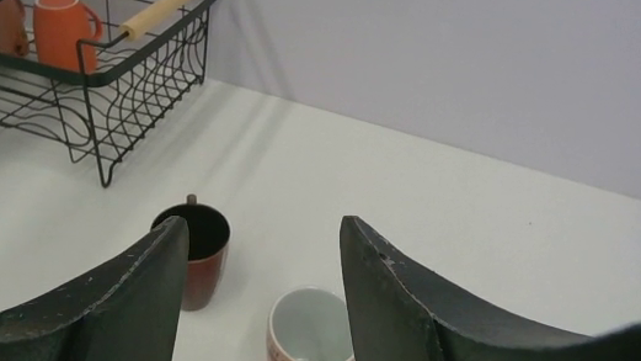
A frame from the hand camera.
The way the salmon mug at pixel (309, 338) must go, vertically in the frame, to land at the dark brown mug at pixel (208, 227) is up.
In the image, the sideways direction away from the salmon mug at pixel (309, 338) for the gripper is left.
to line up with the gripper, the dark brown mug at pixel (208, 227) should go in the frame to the right.
